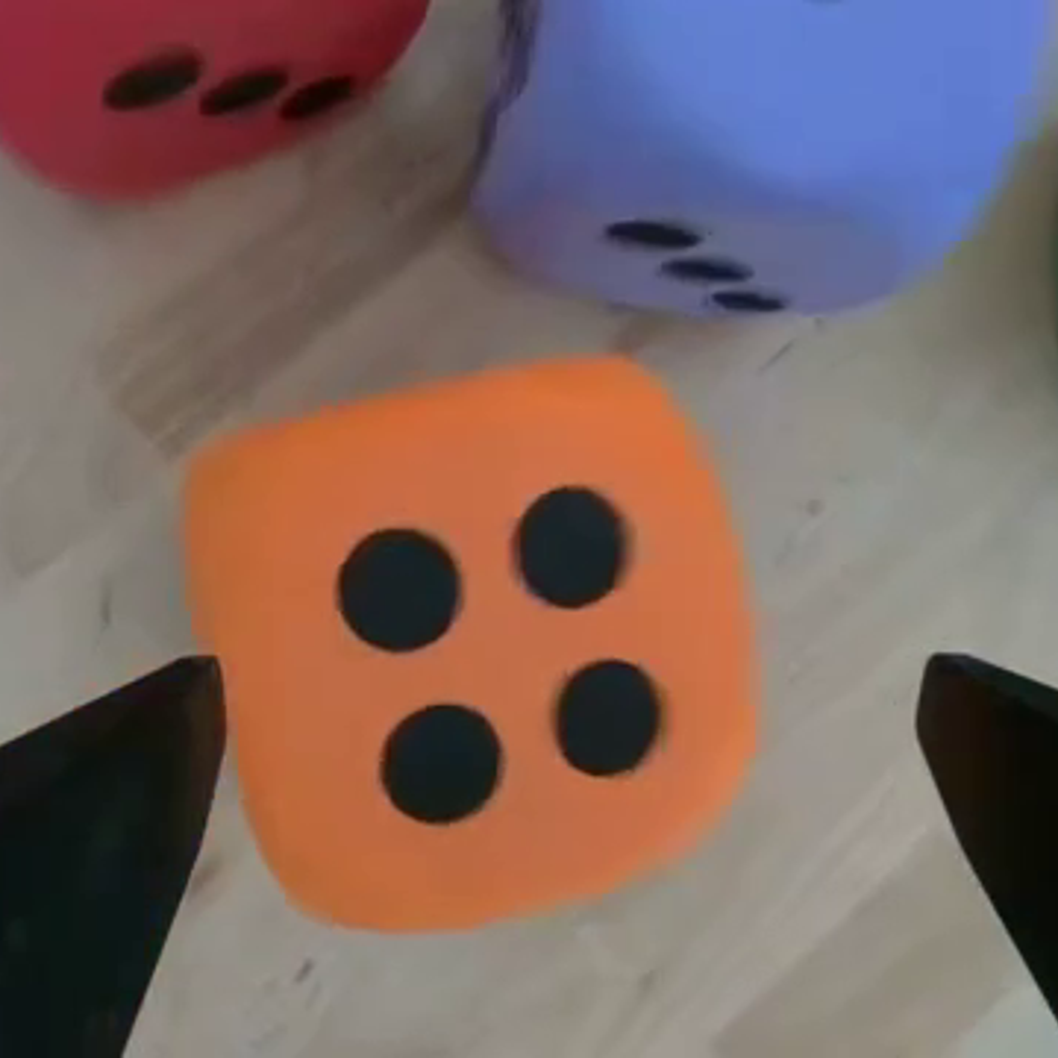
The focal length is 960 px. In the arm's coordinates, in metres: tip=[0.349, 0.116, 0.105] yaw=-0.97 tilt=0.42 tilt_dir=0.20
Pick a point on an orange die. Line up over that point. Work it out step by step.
Orange die: at (468, 601)
Spot straight below the gripper: (520, 668)
Offset right in the image ≈ -0.008 m
Offset up in the image ≈ 0.010 m
Image right, in the arm's axes = (cos(yaw), sin(yaw)) = (cos(-0.97), sin(-0.97)) = (0.565, -0.825)
Image up, in the arm's axes = (-sin(yaw), cos(yaw)) = (0.825, 0.565)
Move = offset right × image right + offset up × image up = -0.008 × (0.565, -0.825) + 0.010 × (0.825, 0.565) = (0.004, 0.012) m
Goal = tip + move = (0.349, 0.116) + (0.004, 0.012) = (0.353, 0.128) m
Length of the move = √(0.004² + 0.012²) = 0.013 m
Lined up already (within 0.02 m)? 0.013 < 0.02, so yes
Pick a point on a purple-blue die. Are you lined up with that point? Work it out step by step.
Purple-blue die: at (750, 148)
Spot straight below the gripper: (520, 668)
Offset right in the image ≈ 0.035 m
Offset up in the image ≈ 0.077 m
Image right, in the arm's axes = (cos(yaw), sin(yaw)) = (cos(-0.97), sin(-0.97)) = (0.565, -0.825)
Image up, in the arm's axes = (-sin(yaw), cos(yaw)) = (0.825, 0.565)
Move = offset right × image right + offset up × image up = 0.035 × (0.565, -0.825) + 0.077 × (0.825, 0.565) = (0.083, 0.015) m
Goal = tip + move = (0.349, 0.116) + (0.083, 0.015) = (0.432, 0.131) m
Length of the move = √(0.083² + 0.015²) = 0.084 m
Lined up (within 0.02 m)? 0.084 ≥ 0.02, so no
